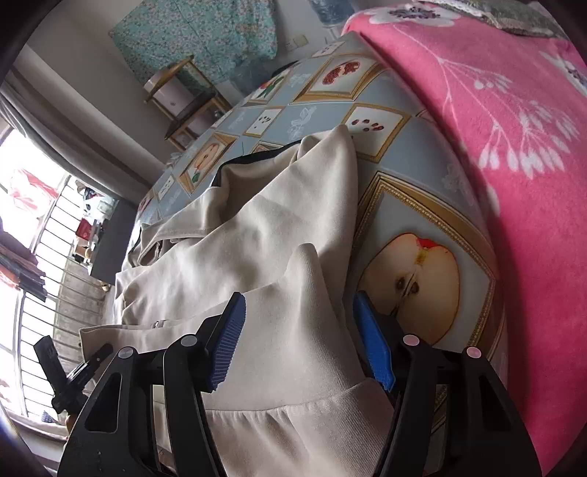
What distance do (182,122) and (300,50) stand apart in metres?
1.05

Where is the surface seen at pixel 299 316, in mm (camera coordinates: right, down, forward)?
(0, 41, 118)

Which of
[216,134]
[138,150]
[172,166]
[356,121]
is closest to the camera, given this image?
[356,121]

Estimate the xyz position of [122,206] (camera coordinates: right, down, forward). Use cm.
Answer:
(-118.6, -23.0, 115.5)

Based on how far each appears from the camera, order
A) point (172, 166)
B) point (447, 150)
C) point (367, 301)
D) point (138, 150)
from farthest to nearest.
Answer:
point (138, 150) → point (172, 166) → point (447, 150) → point (367, 301)

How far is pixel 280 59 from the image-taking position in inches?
51.44

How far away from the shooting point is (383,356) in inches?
2.74

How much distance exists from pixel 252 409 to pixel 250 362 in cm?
3.5

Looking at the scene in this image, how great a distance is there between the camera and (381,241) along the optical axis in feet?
0.45

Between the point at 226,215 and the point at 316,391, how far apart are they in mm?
193

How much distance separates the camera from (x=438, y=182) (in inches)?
5.13

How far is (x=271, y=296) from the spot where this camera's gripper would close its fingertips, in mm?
27

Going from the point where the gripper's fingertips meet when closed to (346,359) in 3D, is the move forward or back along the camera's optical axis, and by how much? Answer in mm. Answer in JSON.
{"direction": "back", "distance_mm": 29}

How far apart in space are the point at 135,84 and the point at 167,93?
1.392 ft

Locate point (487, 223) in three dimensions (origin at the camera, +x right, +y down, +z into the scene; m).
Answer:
(0.140, -0.013, 0.125)

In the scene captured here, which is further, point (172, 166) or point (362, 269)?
point (172, 166)

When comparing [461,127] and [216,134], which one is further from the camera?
[216,134]

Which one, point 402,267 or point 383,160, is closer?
point 402,267

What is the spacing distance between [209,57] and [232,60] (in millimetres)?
194

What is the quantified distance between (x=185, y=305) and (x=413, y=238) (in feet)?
0.75

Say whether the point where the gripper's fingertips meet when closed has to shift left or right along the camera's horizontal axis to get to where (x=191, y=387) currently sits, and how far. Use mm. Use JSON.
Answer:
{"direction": "left", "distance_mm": 33}

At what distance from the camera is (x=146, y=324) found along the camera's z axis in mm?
249

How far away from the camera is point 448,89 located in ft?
0.52

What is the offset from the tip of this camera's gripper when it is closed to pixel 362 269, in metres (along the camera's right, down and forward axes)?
(0.038, -0.018, 0.008)

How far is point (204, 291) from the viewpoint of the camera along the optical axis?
8.07 inches

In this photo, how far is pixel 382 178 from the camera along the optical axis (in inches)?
6.00

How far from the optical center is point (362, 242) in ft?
0.47
